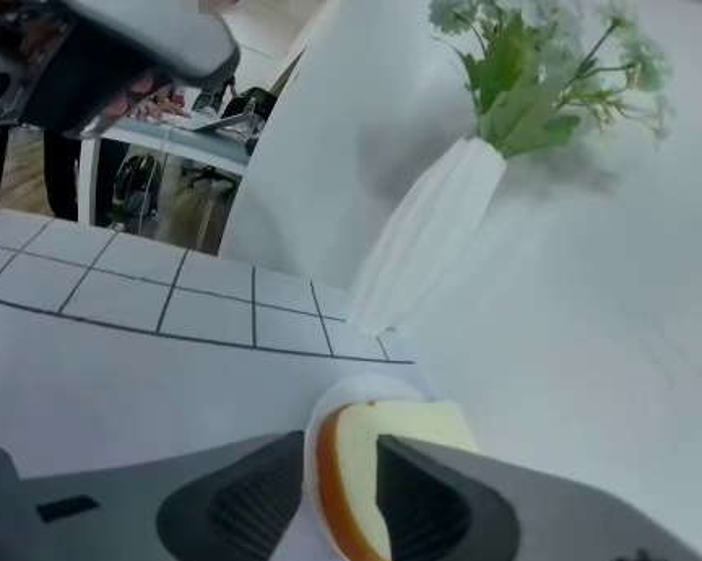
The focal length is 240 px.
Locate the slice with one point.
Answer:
(351,495)

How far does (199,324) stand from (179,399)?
0.191 feet

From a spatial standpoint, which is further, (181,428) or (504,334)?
(504,334)

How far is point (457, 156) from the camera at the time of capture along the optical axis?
0.188 metres

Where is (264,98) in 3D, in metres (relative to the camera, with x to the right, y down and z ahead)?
(-0.736, -1.616, 1.855)

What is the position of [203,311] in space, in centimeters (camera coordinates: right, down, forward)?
(-11.0, 2.1, 16.5)

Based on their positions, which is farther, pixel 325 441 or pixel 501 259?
pixel 501 259

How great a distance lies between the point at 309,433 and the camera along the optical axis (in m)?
0.131

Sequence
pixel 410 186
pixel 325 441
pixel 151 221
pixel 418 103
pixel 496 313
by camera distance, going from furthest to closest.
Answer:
pixel 151 221
pixel 418 103
pixel 410 186
pixel 496 313
pixel 325 441

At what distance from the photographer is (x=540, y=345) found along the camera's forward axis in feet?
0.557

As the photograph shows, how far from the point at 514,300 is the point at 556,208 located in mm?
92

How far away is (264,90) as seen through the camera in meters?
1.851

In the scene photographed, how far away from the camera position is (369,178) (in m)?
0.455

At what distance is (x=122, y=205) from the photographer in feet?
3.379

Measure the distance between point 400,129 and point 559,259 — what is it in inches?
14.19

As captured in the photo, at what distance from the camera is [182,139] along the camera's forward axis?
2.175 ft

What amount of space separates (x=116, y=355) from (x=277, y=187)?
1.305 ft

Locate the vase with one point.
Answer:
[431, 241]

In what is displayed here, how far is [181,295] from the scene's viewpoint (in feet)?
0.537
